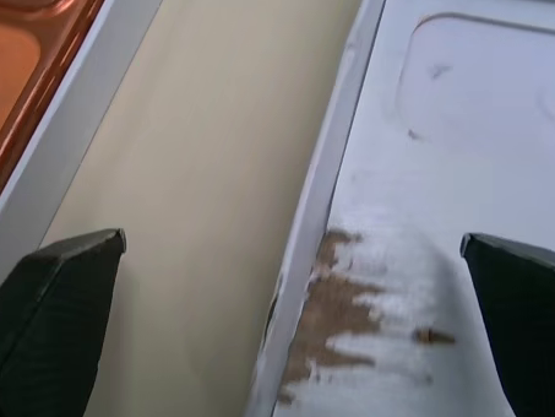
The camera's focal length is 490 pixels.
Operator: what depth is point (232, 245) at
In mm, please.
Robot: Roughly 114 millimetres.
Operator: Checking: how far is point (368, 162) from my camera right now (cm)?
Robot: I'd estimate 12.0 centimetres.
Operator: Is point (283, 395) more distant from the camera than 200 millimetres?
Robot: nope
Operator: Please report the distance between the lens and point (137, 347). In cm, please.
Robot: I'd say 10.3 centimetres.
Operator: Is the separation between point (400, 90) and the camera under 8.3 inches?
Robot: yep
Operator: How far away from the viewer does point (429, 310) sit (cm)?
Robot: Roughly 10.6 centimetres.
